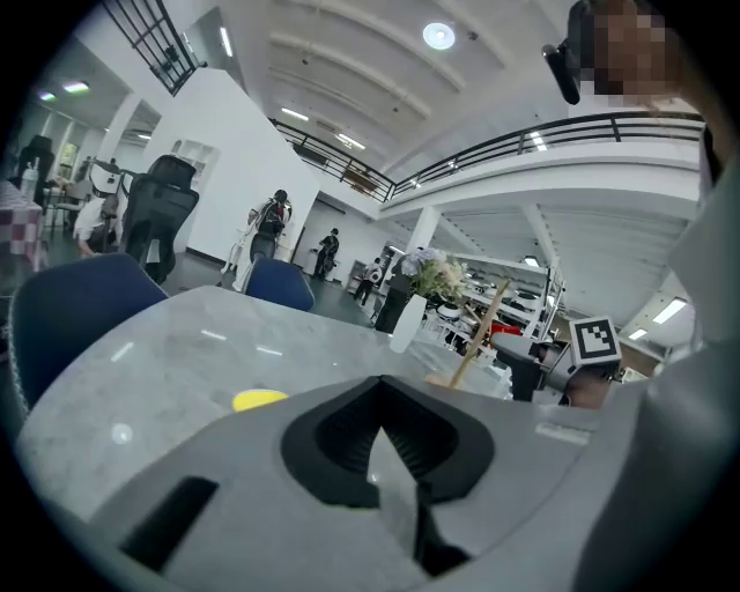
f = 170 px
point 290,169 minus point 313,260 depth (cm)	-264
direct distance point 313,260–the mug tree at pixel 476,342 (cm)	538
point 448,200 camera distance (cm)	240
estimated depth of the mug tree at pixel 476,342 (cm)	42
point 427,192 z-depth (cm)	288
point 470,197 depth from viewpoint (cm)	203
